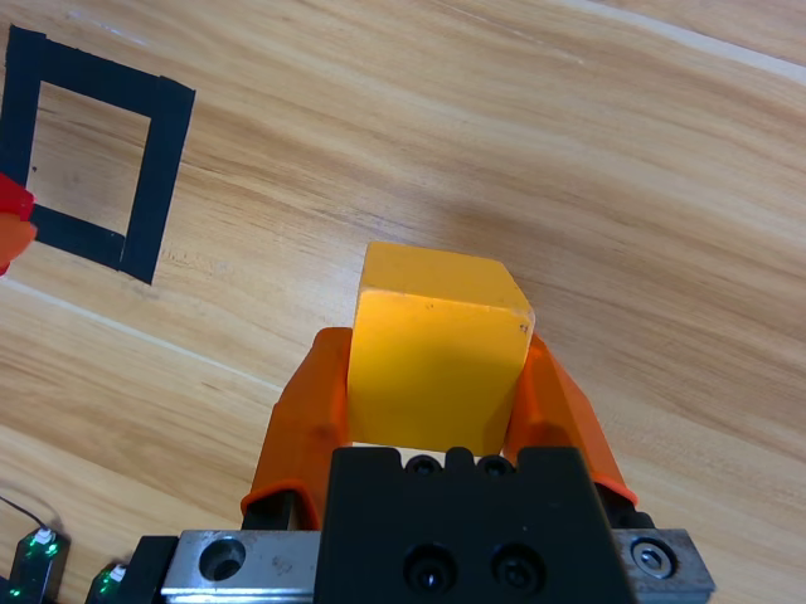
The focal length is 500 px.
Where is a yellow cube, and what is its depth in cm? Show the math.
Pixel: (443, 317)
Edges: (353, 339), (523, 363)
Size in the image = sqrt((523 - 353)**2 + (363 - 339)**2) = 172 px
Physical size ~ 4.2 cm
Depth = focal length * physical size / size in the image = 500 * 4.2 / 172 = 12.2 cm
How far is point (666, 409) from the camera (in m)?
0.237
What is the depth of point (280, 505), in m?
0.088
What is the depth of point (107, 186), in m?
0.255
